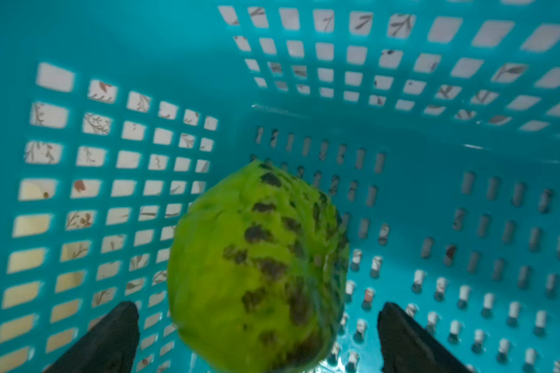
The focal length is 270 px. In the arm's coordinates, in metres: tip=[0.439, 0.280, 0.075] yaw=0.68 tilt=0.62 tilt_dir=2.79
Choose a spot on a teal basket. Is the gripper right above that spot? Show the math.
Teal basket: pixel (127, 17)
Spot straight below the gripper: (256, 318)
Offset right in the image ≈ -0.034 m
Offset up in the image ≈ 0.095 m
Image right, in the arm's axes = (cos(yaw), sin(yaw)) = (cos(0.68), sin(0.68)) = (0.778, 0.629)
Image up, in the arm's axes = (-sin(yaw), cos(yaw)) = (-0.629, 0.778)
Move = offset right * image right + offset up * image up = -0.034 * (0.778, 0.629) + 0.095 * (-0.629, 0.778) = (-0.086, 0.053) m
New position = tip + move = (0.439, 0.280) + (-0.086, 0.053) = (0.353, 0.333) m
Distance to move = sqrt((-0.086)^2 + 0.053^2) = 0.101 m
Lined up (within 0.02 m)? 0.101 >= 0.02, so no
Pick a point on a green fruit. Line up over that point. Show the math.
Green fruit: pixel (258, 272)
Spot straight below the gripper: (256, 318)
Offset right in the image ≈ 0.008 m
Offset up in the image ≈ 0.022 m
Image right, in the arm's axes = (cos(yaw), sin(yaw)) = (cos(0.68), sin(0.68)) = (0.778, 0.629)
Image up, in the arm's axes = (-sin(yaw), cos(yaw)) = (-0.629, 0.778)
Move = offset right * image right + offset up * image up = 0.008 * (0.778, 0.629) + 0.022 * (-0.629, 0.778) = (-0.008, 0.022) m
New position = tip + move = (0.439, 0.280) + (-0.008, 0.022) = (0.431, 0.302) m
Distance to move = sqrt((-0.008)^2 + 0.022^2) = 0.023 m
Lined up before the move (within 0.02 m)? 0.023 >= 0.02, so no
